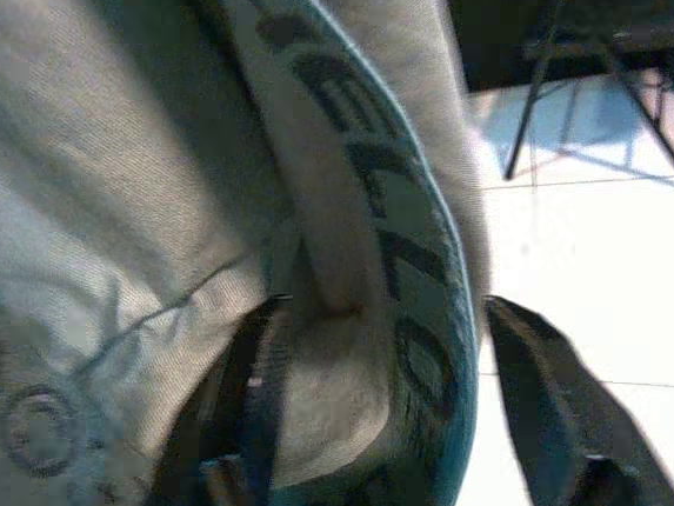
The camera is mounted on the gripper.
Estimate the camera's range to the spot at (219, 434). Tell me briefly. It's 7.6 centimetres away.
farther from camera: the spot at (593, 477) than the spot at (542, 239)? no
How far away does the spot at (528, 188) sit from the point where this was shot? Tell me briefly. 104.8 centimetres from the camera.
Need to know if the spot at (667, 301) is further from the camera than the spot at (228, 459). yes
